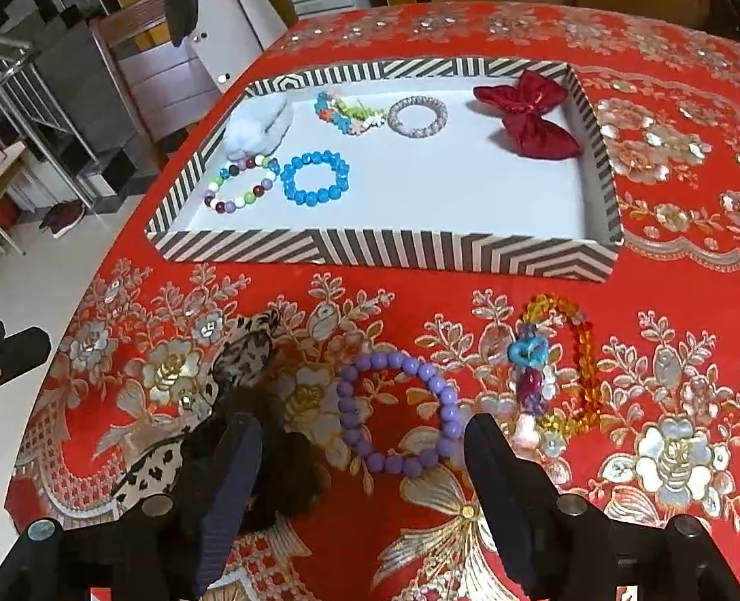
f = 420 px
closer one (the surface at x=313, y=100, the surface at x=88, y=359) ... surface at x=88, y=359
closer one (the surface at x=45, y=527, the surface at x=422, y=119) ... surface at x=45, y=527
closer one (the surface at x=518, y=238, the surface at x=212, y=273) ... surface at x=518, y=238
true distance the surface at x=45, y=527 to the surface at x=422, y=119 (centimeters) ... 37.6
